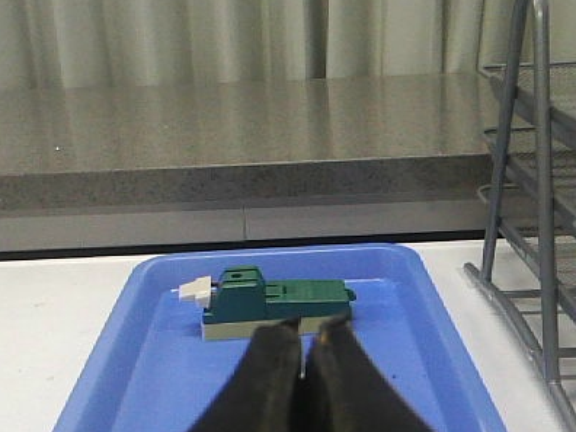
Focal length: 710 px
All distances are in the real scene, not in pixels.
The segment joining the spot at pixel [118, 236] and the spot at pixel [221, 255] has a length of 15.6 cm.
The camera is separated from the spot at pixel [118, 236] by 76.6 cm.
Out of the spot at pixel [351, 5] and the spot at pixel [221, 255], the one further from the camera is the spot at pixel [351, 5].
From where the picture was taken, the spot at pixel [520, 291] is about 59.6 cm away.
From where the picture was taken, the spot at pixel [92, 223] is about 75.9 cm away.
